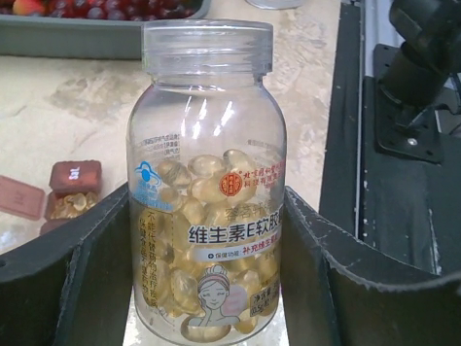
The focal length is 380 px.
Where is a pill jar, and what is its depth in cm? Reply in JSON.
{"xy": [207, 132], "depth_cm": 10.1}
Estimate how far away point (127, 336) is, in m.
0.259
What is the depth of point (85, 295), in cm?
8.7
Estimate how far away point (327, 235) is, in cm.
9.2
